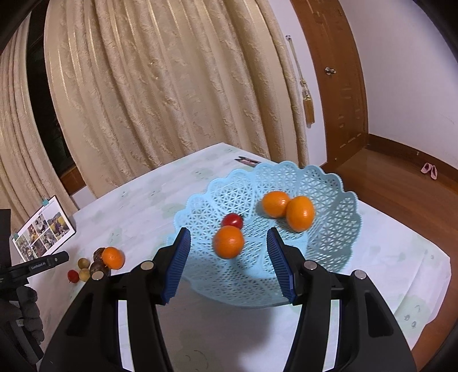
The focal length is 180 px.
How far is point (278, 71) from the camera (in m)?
0.746
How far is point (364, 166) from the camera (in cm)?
143.5
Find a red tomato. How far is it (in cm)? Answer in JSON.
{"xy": [232, 220], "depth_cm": 22.8}
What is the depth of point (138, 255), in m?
0.253
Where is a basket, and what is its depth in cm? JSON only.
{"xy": [329, 243], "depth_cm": 15.8}
